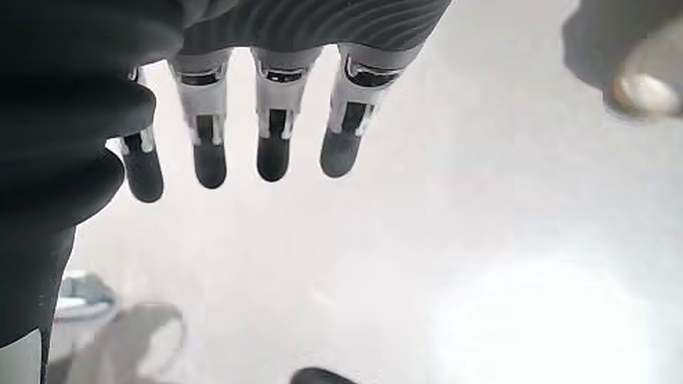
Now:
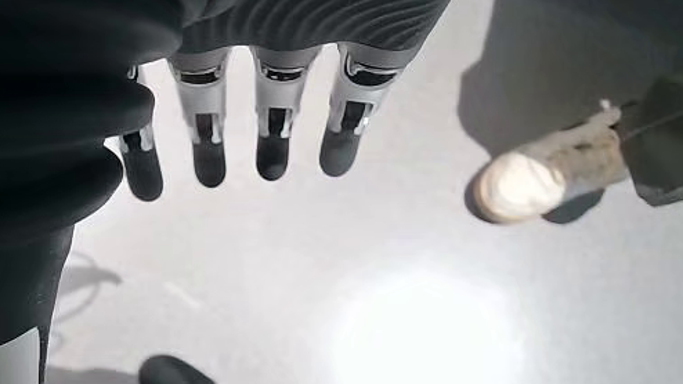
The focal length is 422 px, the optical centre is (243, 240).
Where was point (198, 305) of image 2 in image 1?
[334, 315]
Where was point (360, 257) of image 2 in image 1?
[495, 239]
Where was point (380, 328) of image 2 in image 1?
[535, 308]
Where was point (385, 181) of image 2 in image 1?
[505, 157]
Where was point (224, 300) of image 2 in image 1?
[360, 305]
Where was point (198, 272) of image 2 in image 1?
[327, 282]
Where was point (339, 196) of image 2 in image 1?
[458, 181]
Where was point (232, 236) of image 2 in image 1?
[355, 241]
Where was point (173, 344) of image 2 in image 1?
[318, 356]
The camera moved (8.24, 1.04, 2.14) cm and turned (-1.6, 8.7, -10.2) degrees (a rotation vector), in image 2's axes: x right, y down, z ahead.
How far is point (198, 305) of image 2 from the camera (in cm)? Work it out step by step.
Same point in image 1: (334, 315)
Lens distortion: small
With the camera's turn undone = (334, 315) rotated by (1.6, -8.7, 10.2) degrees = (255, 311)
Parallax in x = 255 - 198 = 57 px
Pixels from centre = 255 - 243 = 12 px
Depth = (focal length * move right - pixels from centre * move ahead) / parallax = (422 * 8.24 - 12 * 2.14) / 57 = (3477.28 - 25.68) / 57 = 3451.6 / 57 = 60.6 cm
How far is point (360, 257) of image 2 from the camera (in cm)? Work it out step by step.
Same point in image 1: (495, 239)
Lens distortion: small
With the camera's turn undone = (495, 239) rotated by (1.6, -8.7, 10.2) degrees = (412, 264)
Parallax in x = 412 - 360 = 52 px
Pixels from centre = 412 - 243 = 169 px
Depth = (focal length * move right - pixels from centre * move ahead) / parallax = (422 * 8.24 - 169 * 2.14) / 52 = (3477.28 - 361.66) / 52 = 3115.62 / 52 = 59.9 cm
